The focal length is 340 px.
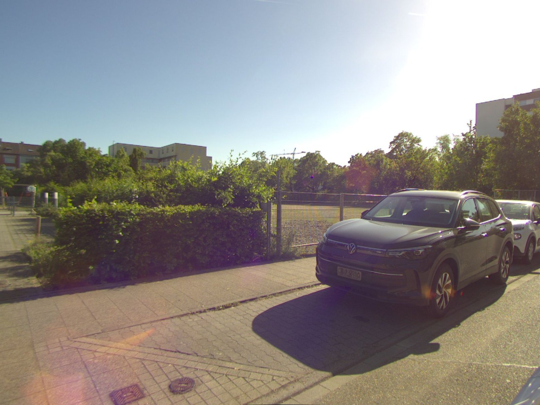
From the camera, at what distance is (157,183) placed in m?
10.9

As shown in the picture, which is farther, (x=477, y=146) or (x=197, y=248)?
(x=477, y=146)

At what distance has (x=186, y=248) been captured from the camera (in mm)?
6629

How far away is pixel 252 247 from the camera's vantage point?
7.27 meters

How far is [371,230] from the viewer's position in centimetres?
453

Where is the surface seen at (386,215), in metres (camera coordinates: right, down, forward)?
(1.99, 0.22, 5.67)

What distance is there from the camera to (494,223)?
5.52 m

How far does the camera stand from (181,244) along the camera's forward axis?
6211 mm

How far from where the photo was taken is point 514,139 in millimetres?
25577

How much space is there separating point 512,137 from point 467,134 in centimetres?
2799

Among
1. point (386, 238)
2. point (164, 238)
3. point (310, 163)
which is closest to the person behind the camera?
point (386, 238)

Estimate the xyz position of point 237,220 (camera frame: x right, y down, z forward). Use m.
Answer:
(-0.68, 0.36, 7.13)

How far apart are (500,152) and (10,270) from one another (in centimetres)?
3005

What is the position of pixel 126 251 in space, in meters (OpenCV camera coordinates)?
(-2.38, 0.78, 5.67)

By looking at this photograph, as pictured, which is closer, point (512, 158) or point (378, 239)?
point (378, 239)

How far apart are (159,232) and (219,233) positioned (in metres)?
1.14

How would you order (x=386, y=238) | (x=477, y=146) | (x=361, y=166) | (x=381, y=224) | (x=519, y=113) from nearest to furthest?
1. (x=386, y=238)
2. (x=381, y=224)
3. (x=519, y=113)
4. (x=477, y=146)
5. (x=361, y=166)

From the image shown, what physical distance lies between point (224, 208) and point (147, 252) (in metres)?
1.80

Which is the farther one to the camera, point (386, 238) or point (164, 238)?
point (164, 238)

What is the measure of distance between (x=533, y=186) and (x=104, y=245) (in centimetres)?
2962

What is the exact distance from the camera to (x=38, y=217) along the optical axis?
79.9 ft

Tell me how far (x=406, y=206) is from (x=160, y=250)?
4.73 metres

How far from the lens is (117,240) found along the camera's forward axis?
5492 mm
